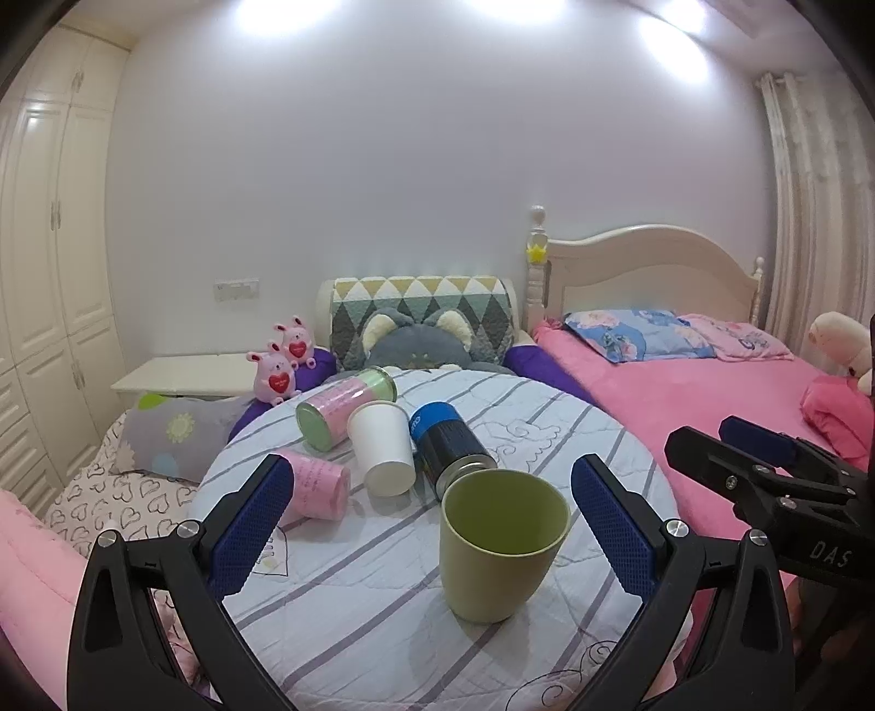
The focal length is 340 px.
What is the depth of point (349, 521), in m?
0.284
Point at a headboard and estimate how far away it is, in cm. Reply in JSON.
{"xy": [670, 267], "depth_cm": 130.4}
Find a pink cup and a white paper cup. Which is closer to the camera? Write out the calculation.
Pink cup: at (320, 495), depth ~ 26.2 cm
White paper cup: at (378, 428), depth ~ 33.7 cm
Compare the depths: 26.2 < 33.7
Closer: pink cup
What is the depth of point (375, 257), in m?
1.279
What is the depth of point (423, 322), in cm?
111.3
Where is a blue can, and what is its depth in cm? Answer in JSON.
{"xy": [451, 450], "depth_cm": 30.7}
